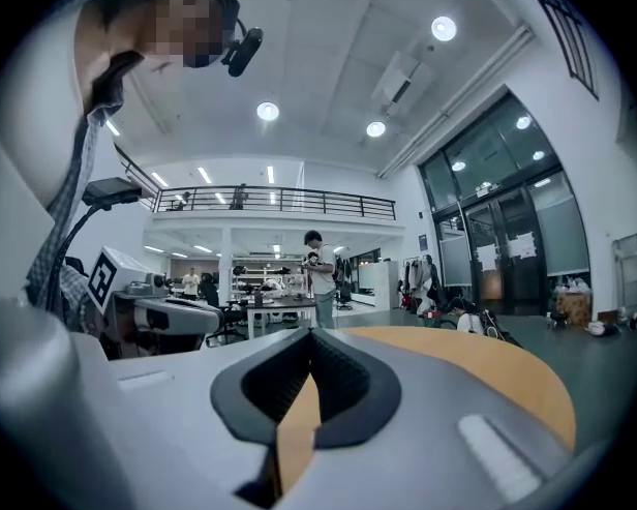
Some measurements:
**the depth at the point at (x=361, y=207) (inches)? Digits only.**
157

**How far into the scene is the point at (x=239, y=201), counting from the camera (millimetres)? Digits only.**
3396

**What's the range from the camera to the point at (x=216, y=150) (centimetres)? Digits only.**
326

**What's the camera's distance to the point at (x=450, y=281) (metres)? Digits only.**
2.97

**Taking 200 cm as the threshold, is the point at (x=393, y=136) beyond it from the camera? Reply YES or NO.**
YES

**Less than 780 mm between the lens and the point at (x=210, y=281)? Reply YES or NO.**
NO

